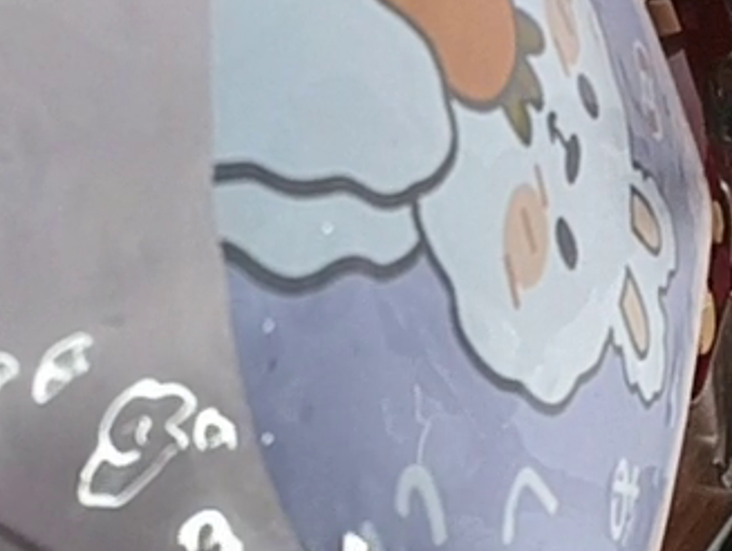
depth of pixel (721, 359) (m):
0.425
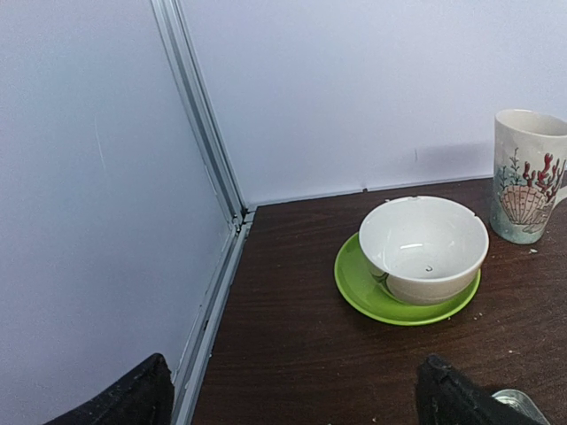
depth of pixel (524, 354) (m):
0.182
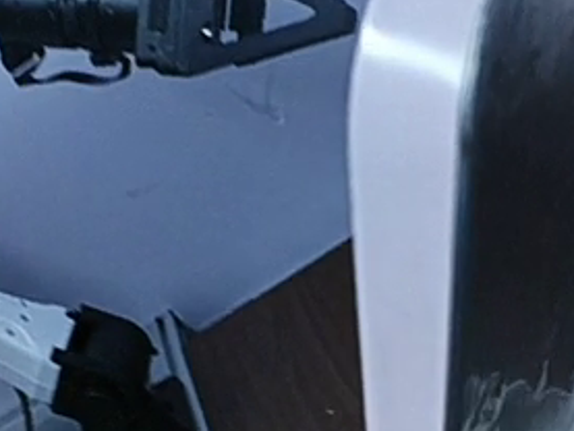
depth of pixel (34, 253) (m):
0.699
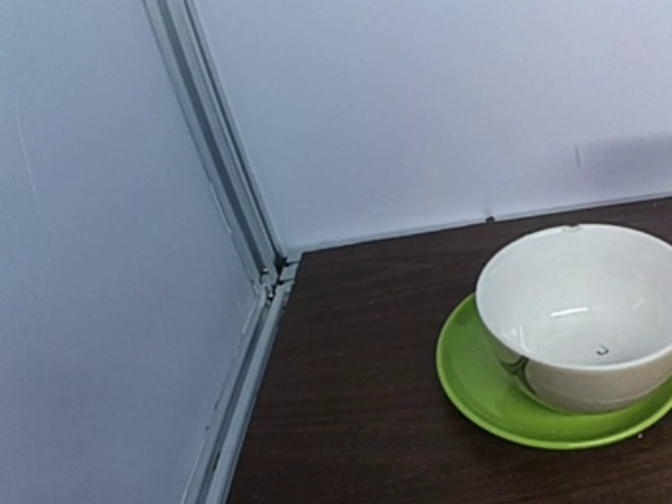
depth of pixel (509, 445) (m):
0.251
